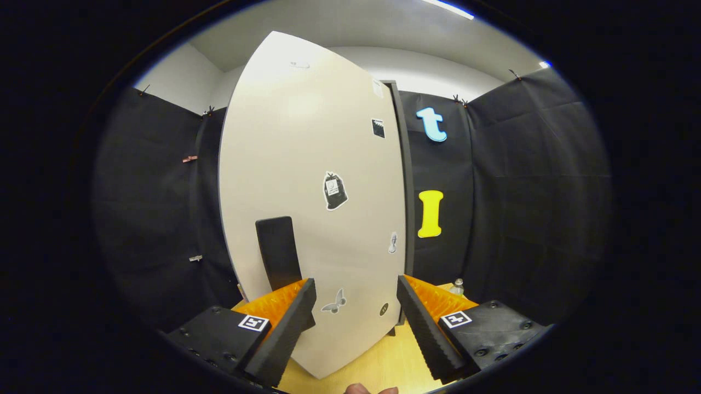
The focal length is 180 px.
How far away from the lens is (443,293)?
0.098 m

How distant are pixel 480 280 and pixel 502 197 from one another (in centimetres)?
65.7

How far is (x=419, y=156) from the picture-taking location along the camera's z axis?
97.1 centimetres

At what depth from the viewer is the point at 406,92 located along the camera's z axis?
0.928 m

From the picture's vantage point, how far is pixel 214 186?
2.674ft

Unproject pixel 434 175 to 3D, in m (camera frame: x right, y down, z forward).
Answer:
(0.476, -0.196, 0.982)

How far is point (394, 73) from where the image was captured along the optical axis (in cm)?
90.5

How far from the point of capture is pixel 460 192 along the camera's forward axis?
0.990 meters

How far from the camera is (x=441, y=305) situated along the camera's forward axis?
8.5cm

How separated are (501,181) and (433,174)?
44.7 cm

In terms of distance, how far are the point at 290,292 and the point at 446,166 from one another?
1.109 metres

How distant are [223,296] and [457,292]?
4.452 feet

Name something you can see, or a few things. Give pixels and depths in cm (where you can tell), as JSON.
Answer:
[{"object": "cream stickered shoe cabinet door", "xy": [306, 180]}, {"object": "small bottle", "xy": [457, 287], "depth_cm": 58.9}]

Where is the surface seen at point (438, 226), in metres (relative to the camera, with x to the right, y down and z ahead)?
(0.518, 0.156, 1.011)

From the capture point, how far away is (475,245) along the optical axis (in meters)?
0.984
